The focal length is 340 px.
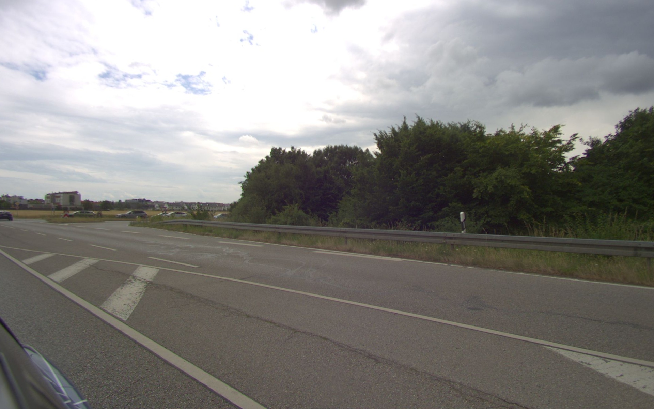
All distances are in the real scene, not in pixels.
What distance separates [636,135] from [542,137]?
18.3 feet

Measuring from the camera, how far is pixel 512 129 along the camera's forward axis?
18.8m

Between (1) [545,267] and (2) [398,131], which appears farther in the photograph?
(2) [398,131]

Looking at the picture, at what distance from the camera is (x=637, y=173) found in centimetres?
1459

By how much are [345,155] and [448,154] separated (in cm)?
2087

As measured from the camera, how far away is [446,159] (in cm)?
1835

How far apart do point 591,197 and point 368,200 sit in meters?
9.66

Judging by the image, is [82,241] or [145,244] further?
[82,241]

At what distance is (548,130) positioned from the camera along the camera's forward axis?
17.1m

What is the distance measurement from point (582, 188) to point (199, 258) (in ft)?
53.8

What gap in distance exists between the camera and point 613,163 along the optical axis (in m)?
16.4

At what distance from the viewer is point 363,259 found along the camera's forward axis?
30.8 feet

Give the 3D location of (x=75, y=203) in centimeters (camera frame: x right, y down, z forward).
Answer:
(-2866, 2, 3954)

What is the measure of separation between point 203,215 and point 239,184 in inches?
475

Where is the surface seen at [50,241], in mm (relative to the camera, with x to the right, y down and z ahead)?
(-13288, 1825, 16638)

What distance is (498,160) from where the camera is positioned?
16893 mm

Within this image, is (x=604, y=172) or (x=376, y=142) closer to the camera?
(x=604, y=172)

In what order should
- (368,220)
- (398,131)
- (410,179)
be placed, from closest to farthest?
(410,179) < (368,220) < (398,131)

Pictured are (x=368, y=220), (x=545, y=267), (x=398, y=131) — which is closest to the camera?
(x=545, y=267)

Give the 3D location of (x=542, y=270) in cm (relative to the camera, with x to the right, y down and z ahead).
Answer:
(477, 142, 737)

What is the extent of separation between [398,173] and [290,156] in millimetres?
25377

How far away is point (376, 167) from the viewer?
17808 mm

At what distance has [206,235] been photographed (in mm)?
18998
